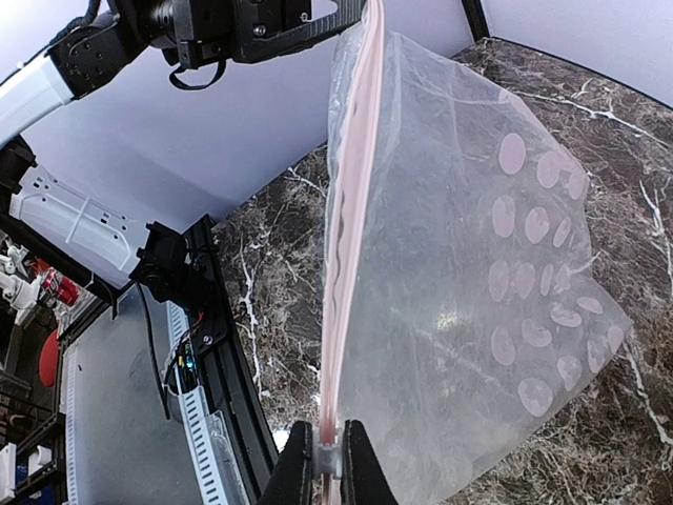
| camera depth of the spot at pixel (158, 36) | 22.4 centimeters |
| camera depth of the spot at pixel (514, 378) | 29.0 centimeters |
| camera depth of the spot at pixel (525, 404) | 27.4 centimeters |
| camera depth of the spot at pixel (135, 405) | 49.9 centimeters |
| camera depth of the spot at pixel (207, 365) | 47.7 centimeters |
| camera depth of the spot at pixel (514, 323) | 30.2 centimeters |
